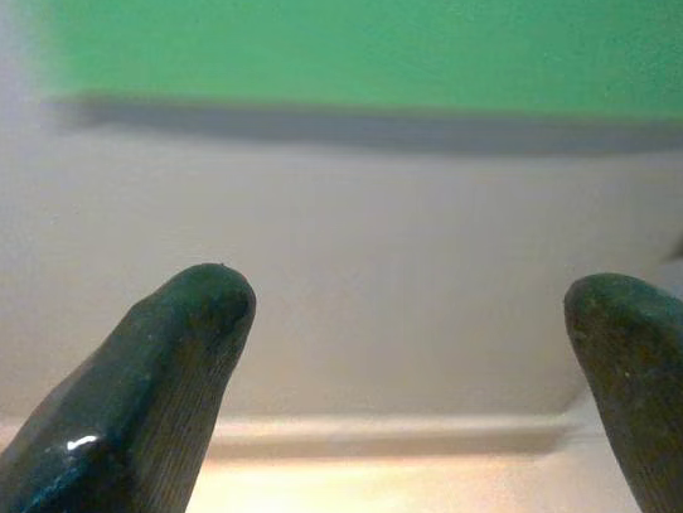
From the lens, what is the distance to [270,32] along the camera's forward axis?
0.328 metres

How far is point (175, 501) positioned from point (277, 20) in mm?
310

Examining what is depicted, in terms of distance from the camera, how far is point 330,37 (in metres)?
0.332

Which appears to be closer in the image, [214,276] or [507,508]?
[214,276]

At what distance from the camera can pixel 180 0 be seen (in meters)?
0.313

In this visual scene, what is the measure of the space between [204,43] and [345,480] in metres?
0.705

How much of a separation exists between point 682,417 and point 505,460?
2.820 ft

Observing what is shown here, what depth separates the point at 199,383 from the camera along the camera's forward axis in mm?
81

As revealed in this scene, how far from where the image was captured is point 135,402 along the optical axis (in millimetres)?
62

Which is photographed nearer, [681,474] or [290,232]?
[681,474]

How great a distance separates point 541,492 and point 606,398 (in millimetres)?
849

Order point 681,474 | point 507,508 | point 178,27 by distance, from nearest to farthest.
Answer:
point 681,474 → point 178,27 → point 507,508

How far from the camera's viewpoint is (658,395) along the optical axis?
7.2 cm

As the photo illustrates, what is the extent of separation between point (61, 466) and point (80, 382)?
1.1cm

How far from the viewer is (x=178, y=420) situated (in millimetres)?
73

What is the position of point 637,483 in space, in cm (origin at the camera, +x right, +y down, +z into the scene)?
(4.7, 3.6, 7.9)

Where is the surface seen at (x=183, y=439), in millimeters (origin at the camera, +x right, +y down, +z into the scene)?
(-23, 27, 76)

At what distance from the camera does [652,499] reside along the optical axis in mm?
75

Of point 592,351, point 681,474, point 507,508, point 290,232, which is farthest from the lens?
point 507,508

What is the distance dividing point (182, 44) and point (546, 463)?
823mm

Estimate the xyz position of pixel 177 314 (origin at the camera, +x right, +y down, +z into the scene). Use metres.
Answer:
(-0.025, 0.009, 0.078)

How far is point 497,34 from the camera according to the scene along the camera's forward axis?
0.336m

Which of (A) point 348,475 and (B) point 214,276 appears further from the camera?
(A) point 348,475
